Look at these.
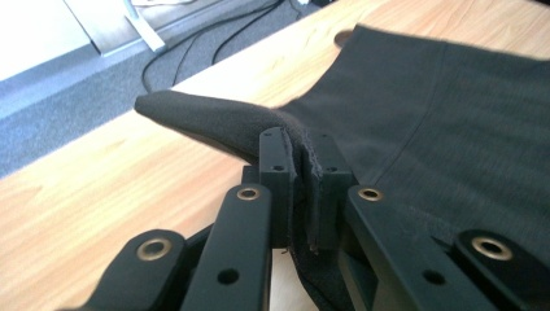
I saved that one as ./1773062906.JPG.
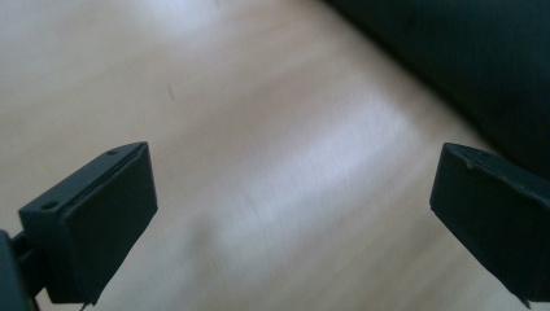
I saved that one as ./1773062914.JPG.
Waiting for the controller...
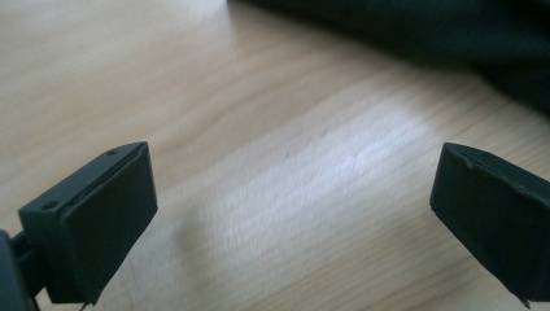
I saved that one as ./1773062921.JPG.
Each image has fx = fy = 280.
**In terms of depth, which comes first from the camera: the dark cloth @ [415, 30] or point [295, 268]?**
Checking the dark cloth @ [415, 30] against point [295, 268], the one with less depth is point [295, 268].

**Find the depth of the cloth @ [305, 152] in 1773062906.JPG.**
The cloth @ [305, 152] in 1773062906.JPG has a depth from the camera of 0.101 m.

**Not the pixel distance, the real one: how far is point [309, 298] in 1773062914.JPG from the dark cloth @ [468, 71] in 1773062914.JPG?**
Point [309, 298] in 1773062914.JPG and the dark cloth @ [468, 71] in 1773062914.JPG are 0.130 m apart.

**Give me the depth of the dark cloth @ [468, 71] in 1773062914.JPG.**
The z-distance from the camera to the dark cloth @ [468, 71] in 1773062914.JPG is 0.136 m.

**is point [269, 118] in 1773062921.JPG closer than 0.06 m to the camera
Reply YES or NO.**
NO

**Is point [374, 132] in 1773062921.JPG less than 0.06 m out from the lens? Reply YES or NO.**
NO

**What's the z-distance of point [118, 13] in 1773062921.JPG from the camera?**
Seen from the camera, point [118, 13] in 1773062921.JPG lies at a depth of 0.169 m.

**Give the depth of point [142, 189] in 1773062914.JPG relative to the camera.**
The distance between the lens and point [142, 189] in 1773062914.JPG is 0.084 m.

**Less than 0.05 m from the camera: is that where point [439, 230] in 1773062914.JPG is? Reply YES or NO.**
NO

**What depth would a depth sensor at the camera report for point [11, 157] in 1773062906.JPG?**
The estimated depth of point [11, 157] in 1773062906.JPG from the camera is 1.082 m.

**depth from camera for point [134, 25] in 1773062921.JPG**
The photo places point [134, 25] in 1773062921.JPG at a depth of 0.164 m.

